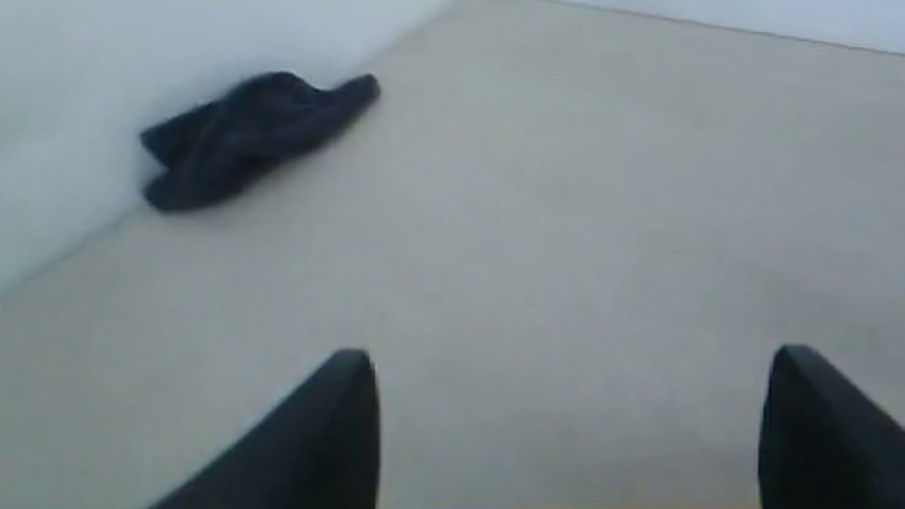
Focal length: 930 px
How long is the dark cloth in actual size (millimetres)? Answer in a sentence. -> I'd guess 213 millimetres.
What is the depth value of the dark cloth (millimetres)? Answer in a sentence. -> I'd estimate 766 millimetres.
